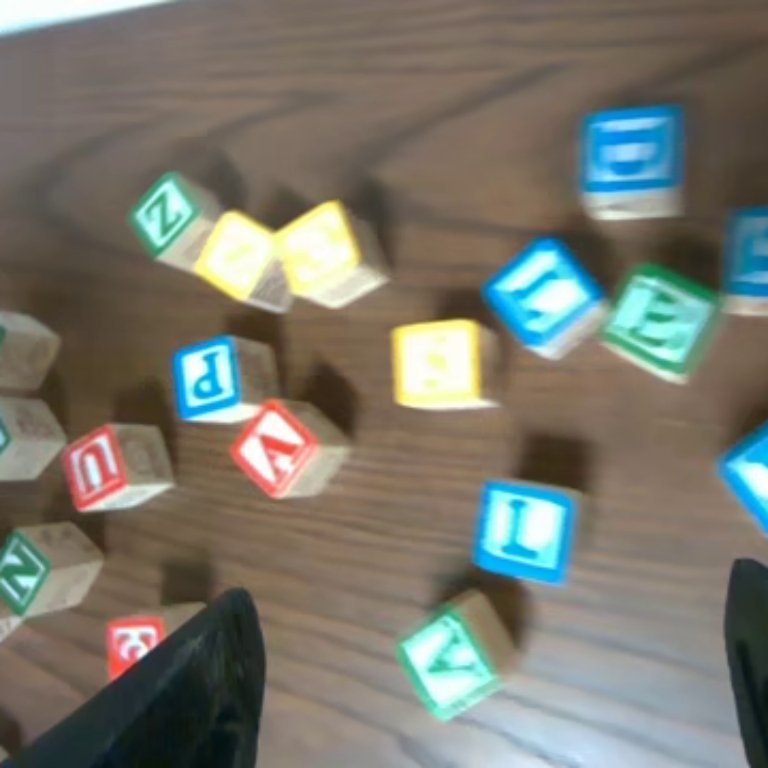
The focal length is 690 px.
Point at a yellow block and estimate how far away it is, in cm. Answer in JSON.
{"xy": [235, 259], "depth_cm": 28.7}
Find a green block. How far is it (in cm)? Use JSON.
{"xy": [666, 310], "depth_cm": 23.0}
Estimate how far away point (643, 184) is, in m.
0.238
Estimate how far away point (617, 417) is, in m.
0.262
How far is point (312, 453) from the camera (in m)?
0.268
